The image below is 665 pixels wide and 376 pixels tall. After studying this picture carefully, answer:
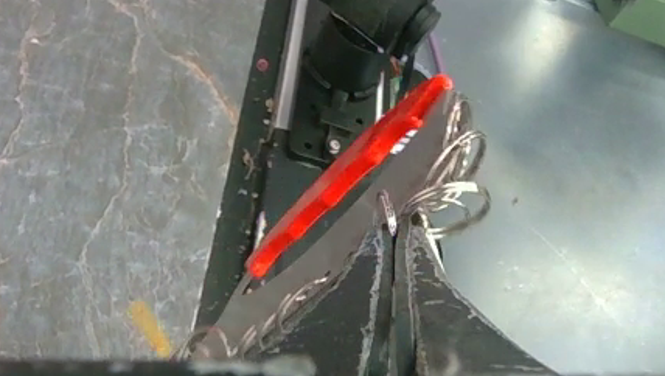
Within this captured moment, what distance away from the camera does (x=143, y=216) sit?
453 mm

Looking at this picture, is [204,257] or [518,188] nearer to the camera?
[204,257]

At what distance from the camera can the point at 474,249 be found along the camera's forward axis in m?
0.534

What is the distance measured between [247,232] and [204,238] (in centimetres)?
3.3

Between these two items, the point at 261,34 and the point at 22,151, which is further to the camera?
the point at 261,34

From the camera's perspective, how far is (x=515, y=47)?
70.3cm

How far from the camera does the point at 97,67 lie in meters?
0.501

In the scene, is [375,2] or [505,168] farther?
[505,168]

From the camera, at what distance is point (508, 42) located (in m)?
0.702

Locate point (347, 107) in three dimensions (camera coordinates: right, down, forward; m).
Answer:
(0.014, -0.066, 0.553)

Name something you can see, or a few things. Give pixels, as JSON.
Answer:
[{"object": "keys", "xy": [452, 181]}]

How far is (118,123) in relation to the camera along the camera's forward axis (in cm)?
48.4

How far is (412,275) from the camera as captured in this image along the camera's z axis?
0.109m

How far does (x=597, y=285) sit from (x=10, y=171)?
0.454 m

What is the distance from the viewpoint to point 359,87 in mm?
549

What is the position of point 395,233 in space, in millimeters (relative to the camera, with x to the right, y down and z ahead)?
(13, 9, 135)

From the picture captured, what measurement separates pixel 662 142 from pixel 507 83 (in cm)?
20.2

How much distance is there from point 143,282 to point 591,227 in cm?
38.9
